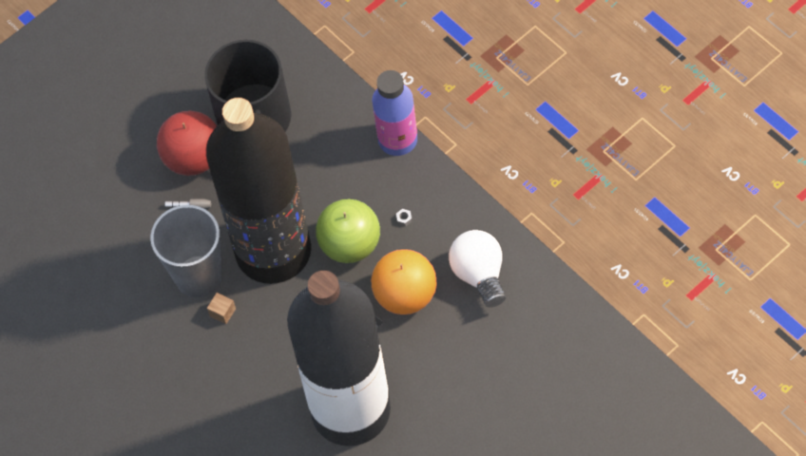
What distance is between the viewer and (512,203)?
3.433 metres

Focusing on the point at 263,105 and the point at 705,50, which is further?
the point at 705,50

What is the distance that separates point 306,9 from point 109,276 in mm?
1191

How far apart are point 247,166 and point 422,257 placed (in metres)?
0.261

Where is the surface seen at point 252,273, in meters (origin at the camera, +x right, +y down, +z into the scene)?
(-0.170, 0.051, 2.492)

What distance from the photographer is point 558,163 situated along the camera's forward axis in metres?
3.460

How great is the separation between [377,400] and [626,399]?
0.916 feet

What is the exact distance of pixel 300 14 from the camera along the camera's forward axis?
3.621 m

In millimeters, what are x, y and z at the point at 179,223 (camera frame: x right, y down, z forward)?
(-249, -5, 2464)

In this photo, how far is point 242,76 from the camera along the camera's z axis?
260.5 centimetres

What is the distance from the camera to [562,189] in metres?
3.439

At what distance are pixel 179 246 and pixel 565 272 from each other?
1.430 feet

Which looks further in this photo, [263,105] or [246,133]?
[263,105]

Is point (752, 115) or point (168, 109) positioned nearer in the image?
point (168, 109)

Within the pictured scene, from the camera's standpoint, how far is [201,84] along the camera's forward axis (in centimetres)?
263.5

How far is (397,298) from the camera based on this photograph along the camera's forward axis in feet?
7.965

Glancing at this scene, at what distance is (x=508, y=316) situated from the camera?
246.7cm

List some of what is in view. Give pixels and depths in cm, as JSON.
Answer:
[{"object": "mug", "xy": [248, 80], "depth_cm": 261.5}, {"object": "plug", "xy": [195, 202], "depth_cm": 254.7}]
